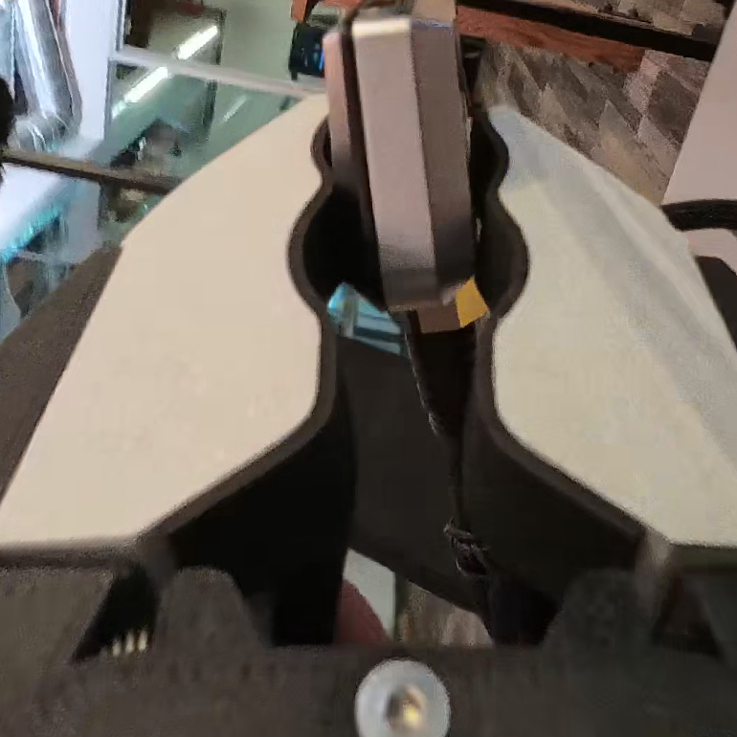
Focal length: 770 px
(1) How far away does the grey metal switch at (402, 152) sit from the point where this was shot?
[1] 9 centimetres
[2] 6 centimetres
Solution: 1
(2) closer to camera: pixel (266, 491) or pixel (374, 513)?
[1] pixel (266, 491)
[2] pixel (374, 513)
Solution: 1
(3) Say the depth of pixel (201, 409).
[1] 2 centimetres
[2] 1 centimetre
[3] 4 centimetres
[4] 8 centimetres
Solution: 4
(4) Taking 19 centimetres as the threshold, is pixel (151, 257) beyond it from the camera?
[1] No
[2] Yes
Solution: 1
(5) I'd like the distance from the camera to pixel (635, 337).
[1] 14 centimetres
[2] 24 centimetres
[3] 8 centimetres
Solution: 3
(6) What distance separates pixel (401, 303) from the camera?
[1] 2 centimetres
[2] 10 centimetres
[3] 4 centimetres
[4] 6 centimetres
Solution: 2
